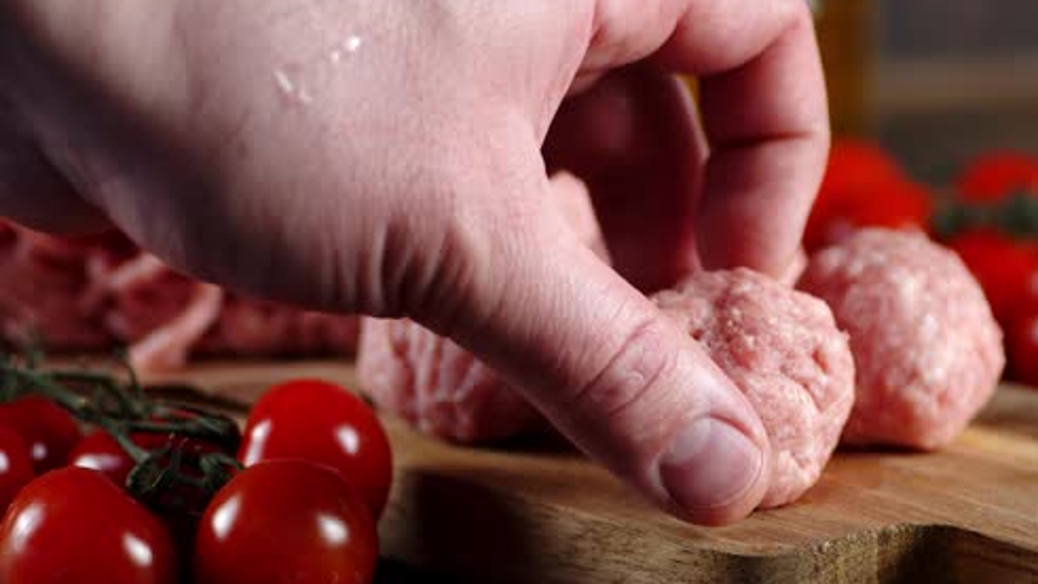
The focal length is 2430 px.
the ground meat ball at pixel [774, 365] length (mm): 32
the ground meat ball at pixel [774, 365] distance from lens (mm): 353
